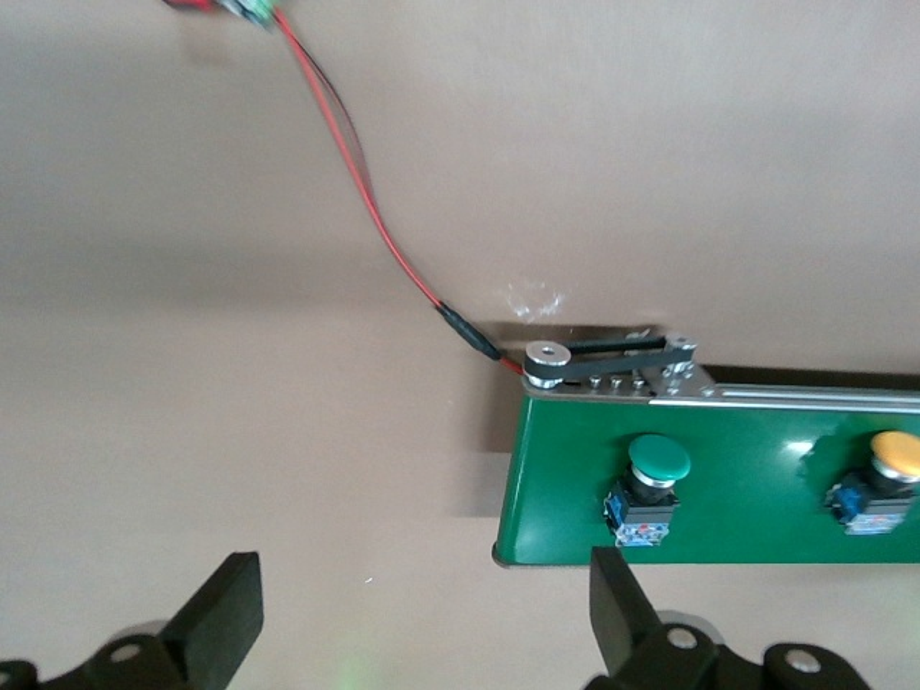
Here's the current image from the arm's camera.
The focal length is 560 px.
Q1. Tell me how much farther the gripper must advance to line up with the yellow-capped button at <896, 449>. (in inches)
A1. Close to 8.2 in.

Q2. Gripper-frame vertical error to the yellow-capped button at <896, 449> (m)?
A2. It's 0.022 m down.

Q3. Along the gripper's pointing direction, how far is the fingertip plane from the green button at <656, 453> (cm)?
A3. Approx. 19.3 cm.

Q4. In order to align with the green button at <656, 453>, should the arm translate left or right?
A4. Confirmed: right.

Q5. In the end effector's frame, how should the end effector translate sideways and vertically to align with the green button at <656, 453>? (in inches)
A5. Go 5.3 in to the right and 0.8 in down.

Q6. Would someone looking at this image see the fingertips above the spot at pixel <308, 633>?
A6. Yes.

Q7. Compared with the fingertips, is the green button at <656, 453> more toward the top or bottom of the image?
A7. The green button at <656, 453> is closer to the top edge than the fingertips.

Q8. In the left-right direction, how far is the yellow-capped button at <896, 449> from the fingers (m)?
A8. It comes to 0.301 m to the right.

